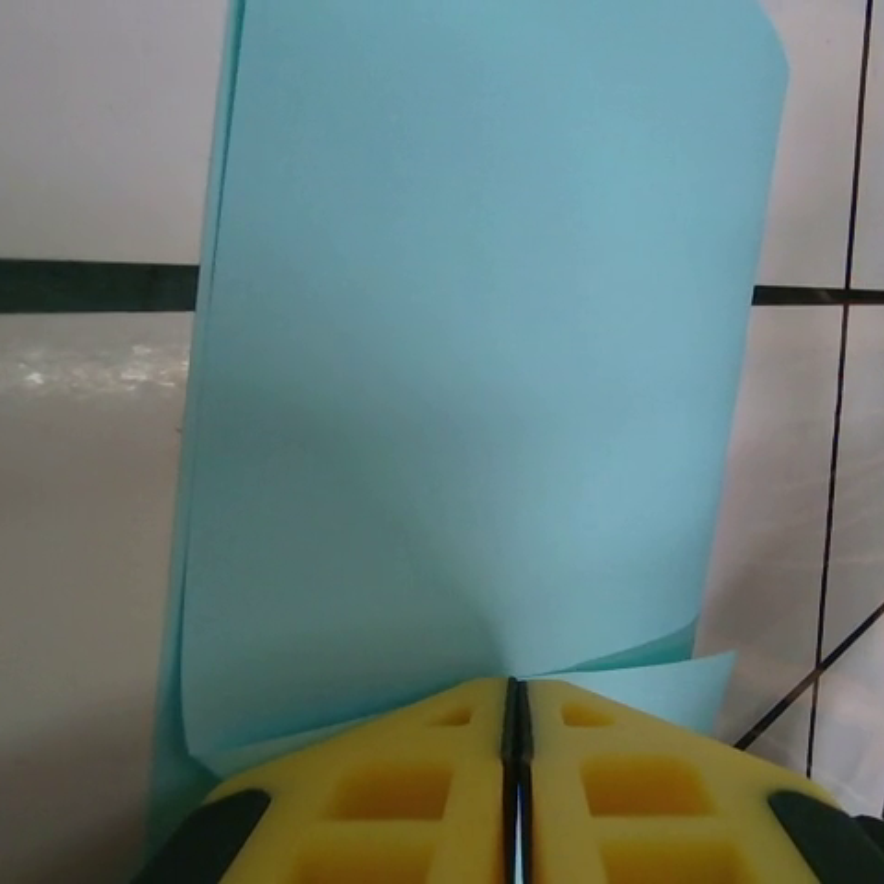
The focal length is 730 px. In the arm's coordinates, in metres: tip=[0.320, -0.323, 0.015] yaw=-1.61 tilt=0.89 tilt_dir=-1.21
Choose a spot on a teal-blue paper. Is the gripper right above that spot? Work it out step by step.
Teal-blue paper: at (487, 207)
Where the gripper would land: (481, 695)
Gap right in the image ~ 0.000 m
Gap up in the image ~ 0.063 m
Image right, in the arm's axes = (cos(yaw), sin(yaw)) = (cos(-1.61), sin(-1.61)) = (-0.039, -0.999)
Image up, in the arm's axes = (-sin(yaw), cos(yaw)) = (0.999, -0.039)
Move = gap right * image right + gap up * image up = 0.000 * (-0.039, -0.999) + 0.063 * (0.999, -0.039) = (0.063, -0.002) m
New position = tip + move = (0.320, -0.323) + (0.063, -0.002) = (0.383, -0.325) m
Length of the move = sqrt(0.063**2 + (-0.002)**2) = 0.063 m
Lined up (within 0.02 m)? 0.063 >= 0.02, so no
